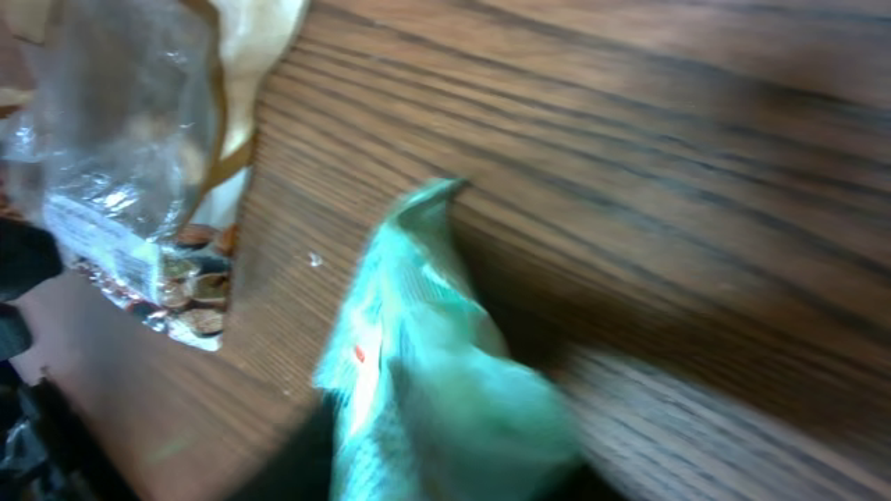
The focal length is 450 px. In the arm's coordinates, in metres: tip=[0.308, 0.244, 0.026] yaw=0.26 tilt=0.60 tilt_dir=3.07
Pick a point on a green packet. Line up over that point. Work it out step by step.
Green packet: at (455, 432)
Spot straight below the gripper: (440, 414)
Gap right in the image ≈ 0.013 m
Gap up in the image ≈ 0.010 m (as if seen from straight overhead; perspective puts the point's pixel below the landing spot)
Image right, in the arm's axes = (cos(yaw), sin(yaw)) = (cos(0.26), sin(0.26)) = (0.966, 0.257)
Image up, in the arm's axes = (-sin(yaw), cos(yaw)) = (-0.257, 0.966)
Move = gap right × image right + gap up × image up = 0.013 × (0.966, 0.257) + 0.010 × (-0.257, 0.966) = (0.010, 0.013) m
Target = tip + move = (0.308, 0.244) + (0.010, 0.013) = (0.318, 0.257) m
Length of the move = √(0.010² + 0.013²) = 0.016 m
Lined up before the move (within 0.02 m)? 0.016 < 0.02, so yes
